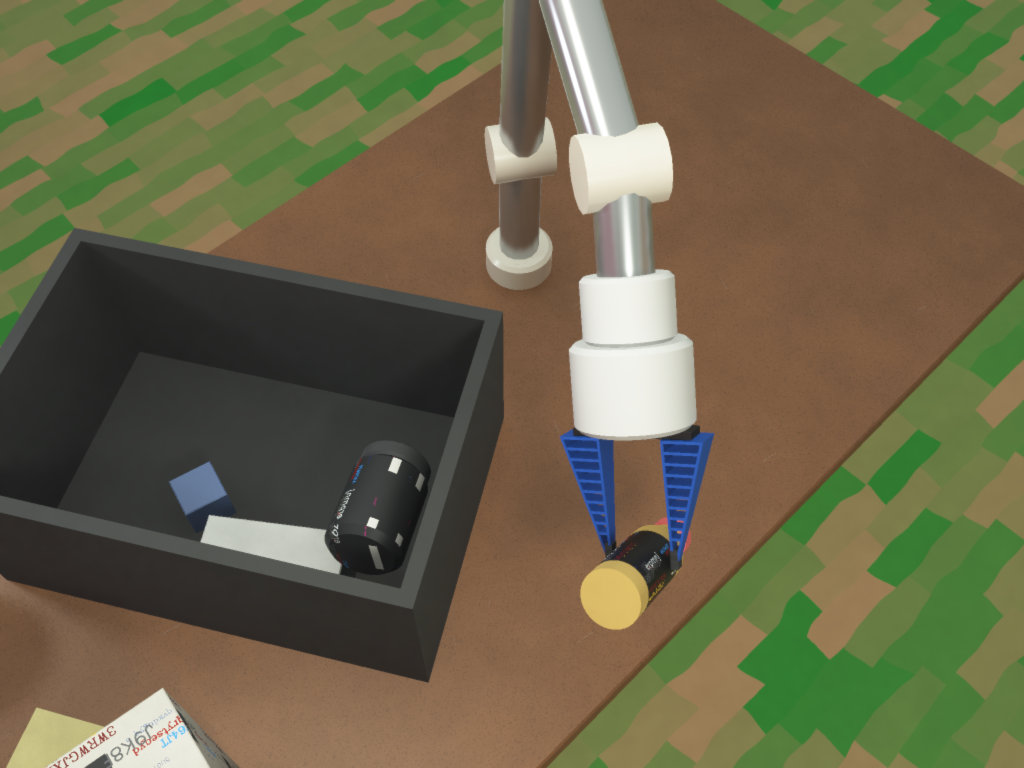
Okay, the bottle at (x=630, y=577) versus the jar at (x=379, y=508): which one's closer to the camera? the bottle
The block at (x=202, y=496) — depth? Use cm. around 89.6 centimeters
Depth of the point at (x=872, y=510) from the viewer? Use cm. around 180.7 centimeters
